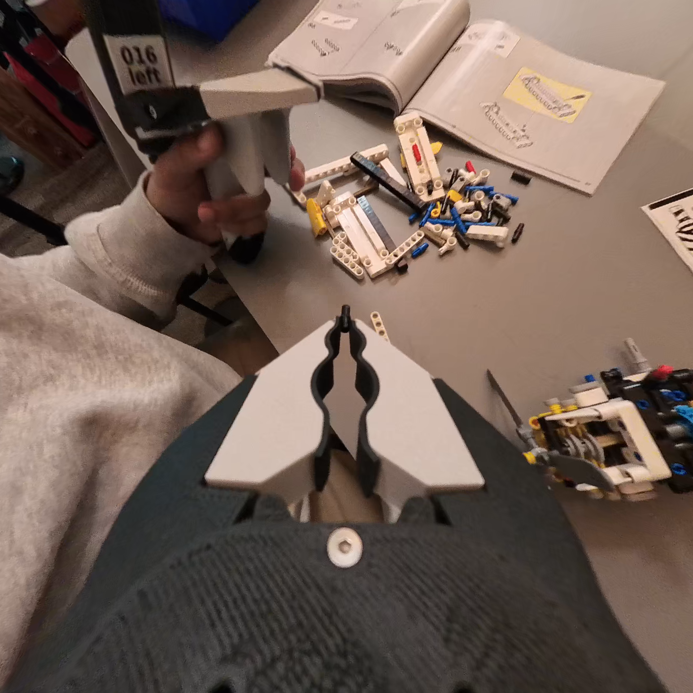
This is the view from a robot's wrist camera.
The spot at (692, 656) is at a depth of 16.6 centimetres.
The partly built model at (618, 431) is at a depth of 16.2 centimetres.
The spot at (583, 169) is at a depth of 24.5 centimetres.
The thin grey rod at (504, 399) is at a depth of 20.4 centimetres.
The spot at (642, 316) is at a depth of 21.2 centimetres.
The spot at (422, 597) is at a depth of 4.4 centimetres.
